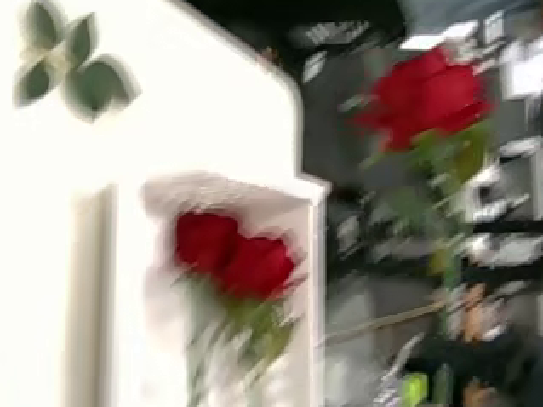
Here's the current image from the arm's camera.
Q: Planning a pinch grasp on the red flower near 203,244: how wide is it, in centimeters? Digits only.
A: 6.2
Q: Camera distance of the red flower near 203,244, in centimeters? Digits only.
A: 66.7
